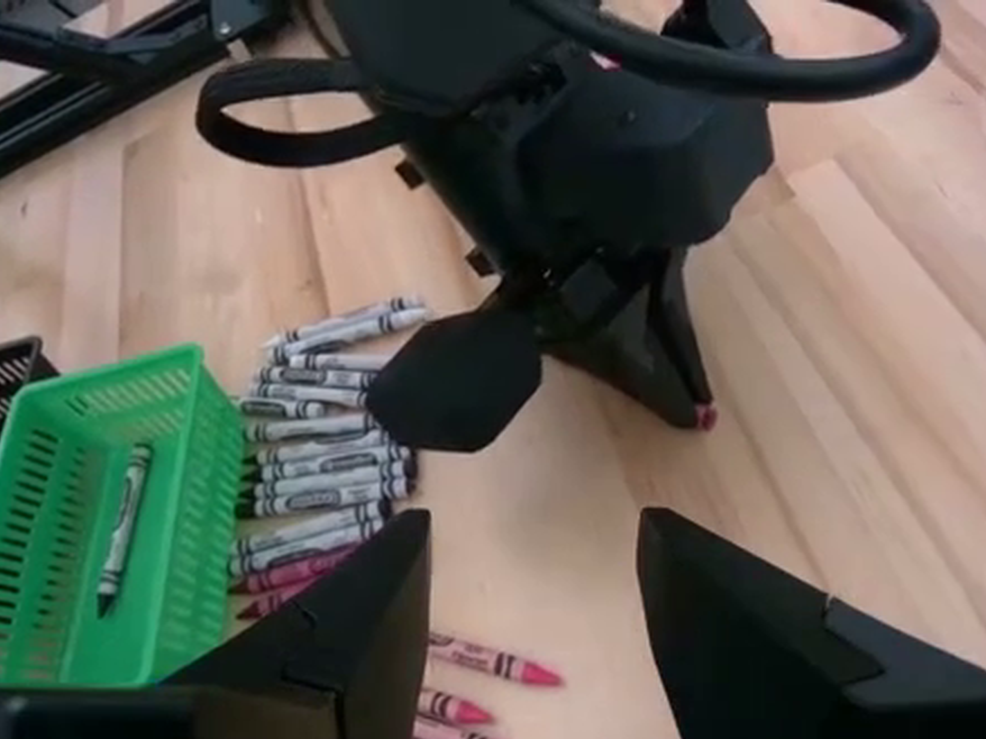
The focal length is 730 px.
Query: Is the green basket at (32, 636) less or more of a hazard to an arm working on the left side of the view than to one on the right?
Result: More.
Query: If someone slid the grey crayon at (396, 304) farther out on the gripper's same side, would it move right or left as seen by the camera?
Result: Left.
